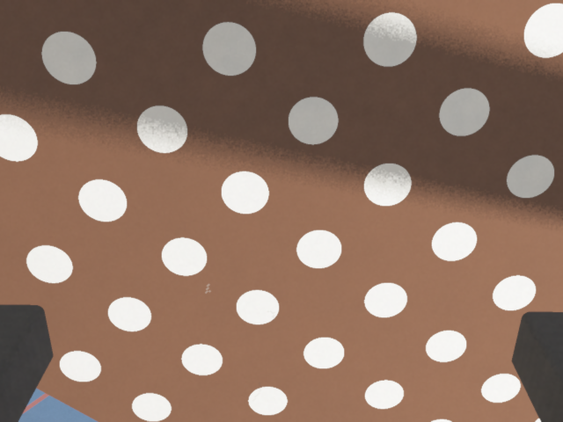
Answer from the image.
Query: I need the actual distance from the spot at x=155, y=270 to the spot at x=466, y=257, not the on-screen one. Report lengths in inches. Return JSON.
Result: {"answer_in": 4.5}
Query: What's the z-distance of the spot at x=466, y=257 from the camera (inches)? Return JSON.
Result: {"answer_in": 8.6}
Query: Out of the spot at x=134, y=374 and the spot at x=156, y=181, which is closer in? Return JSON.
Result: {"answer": "spot at x=156, y=181"}
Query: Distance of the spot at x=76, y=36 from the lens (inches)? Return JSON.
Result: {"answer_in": 7.2}
